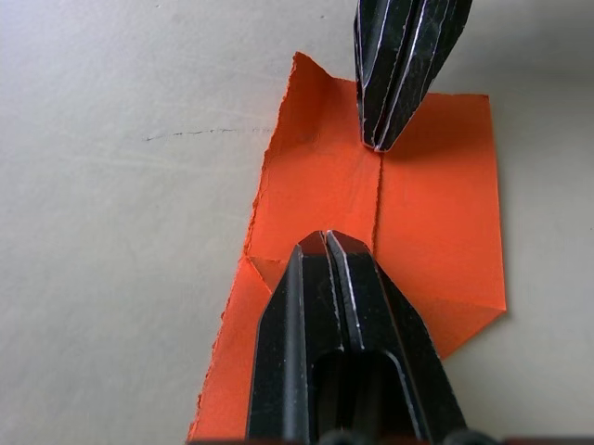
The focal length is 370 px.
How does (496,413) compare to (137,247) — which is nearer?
(496,413)

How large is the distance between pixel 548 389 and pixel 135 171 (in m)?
0.133

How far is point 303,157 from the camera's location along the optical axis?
12.1cm

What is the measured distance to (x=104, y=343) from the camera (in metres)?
0.096

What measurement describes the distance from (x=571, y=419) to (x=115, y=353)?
111 millimetres

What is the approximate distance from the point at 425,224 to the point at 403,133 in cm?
3.5

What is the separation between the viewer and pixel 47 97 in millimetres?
145

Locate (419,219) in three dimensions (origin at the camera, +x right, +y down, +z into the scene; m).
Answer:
(0.036, -0.001, 0.107)

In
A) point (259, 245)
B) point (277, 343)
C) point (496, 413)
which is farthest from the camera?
point (259, 245)

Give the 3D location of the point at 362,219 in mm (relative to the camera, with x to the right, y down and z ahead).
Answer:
(19, -1, 108)

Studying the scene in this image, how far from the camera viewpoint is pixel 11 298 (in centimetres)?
10.4

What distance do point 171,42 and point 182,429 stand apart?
14.9 cm

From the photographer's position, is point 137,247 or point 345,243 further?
point 137,247

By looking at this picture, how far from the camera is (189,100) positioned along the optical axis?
0.139 meters

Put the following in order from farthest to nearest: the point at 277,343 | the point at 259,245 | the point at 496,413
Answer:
the point at 259,245, the point at 496,413, the point at 277,343

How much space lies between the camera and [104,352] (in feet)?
0.311

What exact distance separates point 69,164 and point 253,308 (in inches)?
3.42

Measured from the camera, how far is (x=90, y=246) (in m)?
0.110

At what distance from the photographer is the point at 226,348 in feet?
0.301

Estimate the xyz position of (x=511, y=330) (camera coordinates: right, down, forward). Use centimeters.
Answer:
(5.4, 2.8, 9.1)

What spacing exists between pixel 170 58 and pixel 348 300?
135 millimetres

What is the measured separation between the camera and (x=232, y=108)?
135 millimetres

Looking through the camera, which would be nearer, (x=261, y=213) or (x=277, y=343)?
(x=277, y=343)
